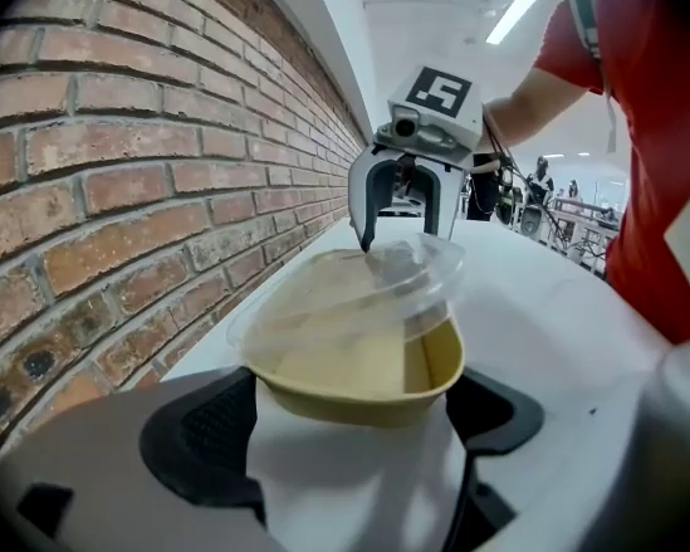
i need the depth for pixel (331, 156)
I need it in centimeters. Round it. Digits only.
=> 87
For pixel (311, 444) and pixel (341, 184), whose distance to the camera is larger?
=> pixel (341, 184)
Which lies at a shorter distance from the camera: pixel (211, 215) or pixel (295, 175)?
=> pixel (211, 215)
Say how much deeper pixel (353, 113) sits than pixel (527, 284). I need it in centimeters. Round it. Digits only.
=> 96
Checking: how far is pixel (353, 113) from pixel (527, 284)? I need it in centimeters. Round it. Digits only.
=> 157
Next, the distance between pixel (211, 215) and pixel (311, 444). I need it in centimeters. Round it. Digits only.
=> 34
